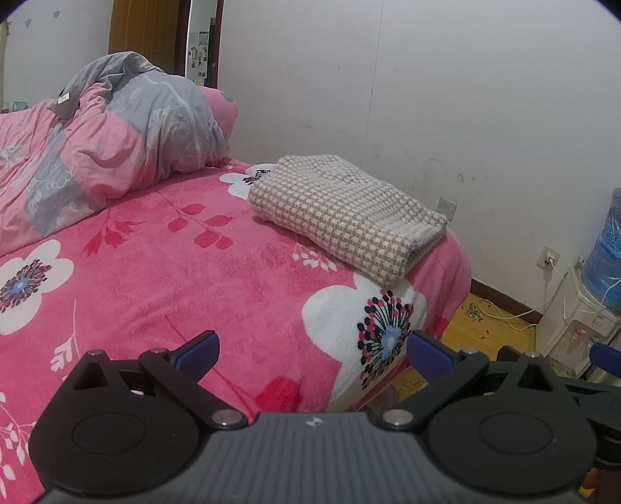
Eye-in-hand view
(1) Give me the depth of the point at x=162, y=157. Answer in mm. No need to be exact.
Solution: 594
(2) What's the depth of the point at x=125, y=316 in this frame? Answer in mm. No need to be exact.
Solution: 288
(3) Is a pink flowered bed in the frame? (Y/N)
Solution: Y
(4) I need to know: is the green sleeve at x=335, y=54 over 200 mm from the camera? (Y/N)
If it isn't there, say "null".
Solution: null
